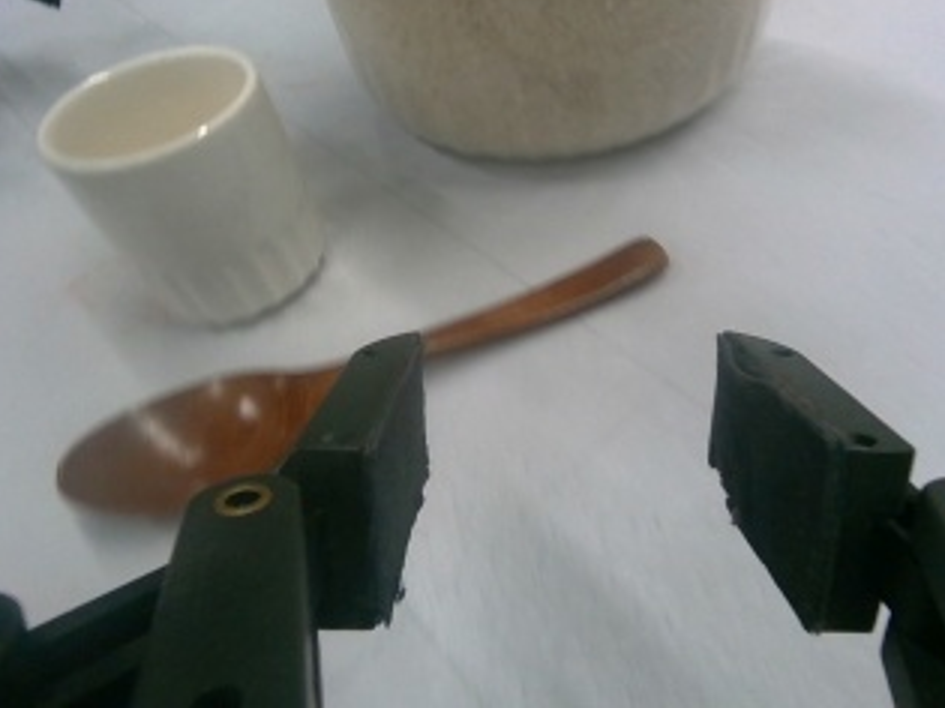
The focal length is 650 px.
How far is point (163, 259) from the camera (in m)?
0.193
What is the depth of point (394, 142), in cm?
28.0
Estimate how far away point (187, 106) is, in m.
0.214
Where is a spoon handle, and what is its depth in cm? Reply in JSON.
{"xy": [634, 262], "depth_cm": 21.3}
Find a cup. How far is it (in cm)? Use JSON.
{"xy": [166, 148], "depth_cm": 16.8}
